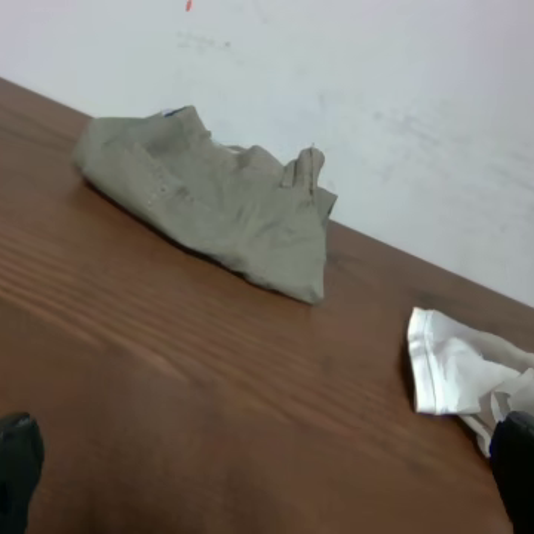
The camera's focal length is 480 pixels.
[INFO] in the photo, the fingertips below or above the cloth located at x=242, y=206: below
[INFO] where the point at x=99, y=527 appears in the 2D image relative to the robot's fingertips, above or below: below
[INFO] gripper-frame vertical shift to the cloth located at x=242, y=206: down by 0.078 m
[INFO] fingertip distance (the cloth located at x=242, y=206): 0.379 m
